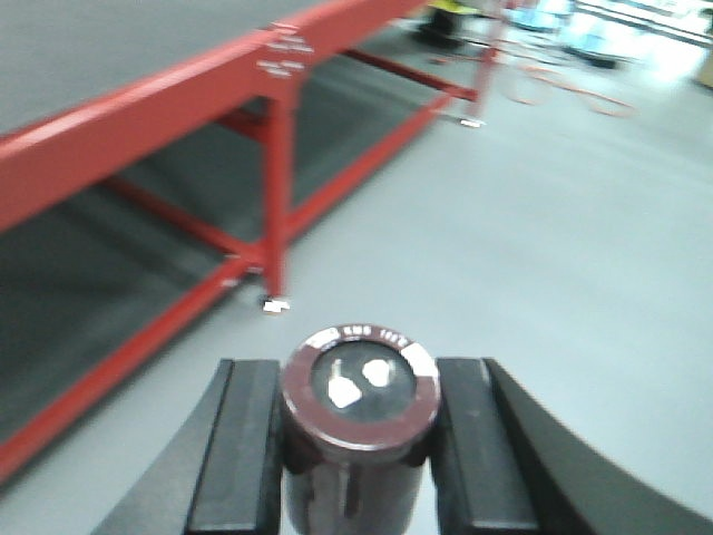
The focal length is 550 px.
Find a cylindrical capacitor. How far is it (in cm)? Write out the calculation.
Pixel: (360, 383)
Opposite edges: (285, 429), (428, 429)
Apparent span = 428 - 285 = 143 px
Actual span ≈ 2.7 cm
Distance = focal length * actual span / apparent span = 550 * 2.7 / 143 = 10.4 cm
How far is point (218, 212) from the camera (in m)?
1.890
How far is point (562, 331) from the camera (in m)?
1.624
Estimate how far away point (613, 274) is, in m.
1.831
